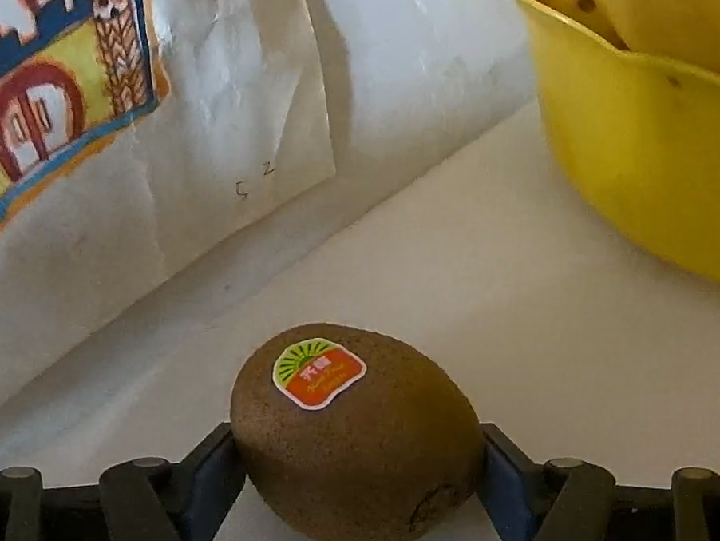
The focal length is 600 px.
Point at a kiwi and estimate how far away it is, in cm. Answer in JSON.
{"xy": [371, 447], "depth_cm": 10.8}
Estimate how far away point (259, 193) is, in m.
0.195
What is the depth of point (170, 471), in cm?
9.8
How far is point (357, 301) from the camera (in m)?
0.206
